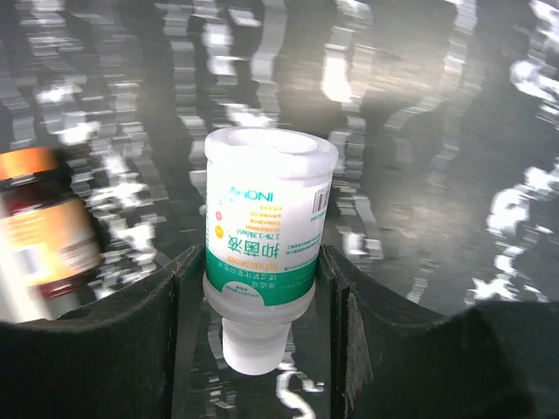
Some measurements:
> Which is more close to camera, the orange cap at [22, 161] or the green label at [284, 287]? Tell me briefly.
Looks like the green label.
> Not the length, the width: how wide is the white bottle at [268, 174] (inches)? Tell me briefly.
1.6 in, roughly.
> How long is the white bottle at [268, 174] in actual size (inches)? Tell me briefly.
Looks like 4.0 in.
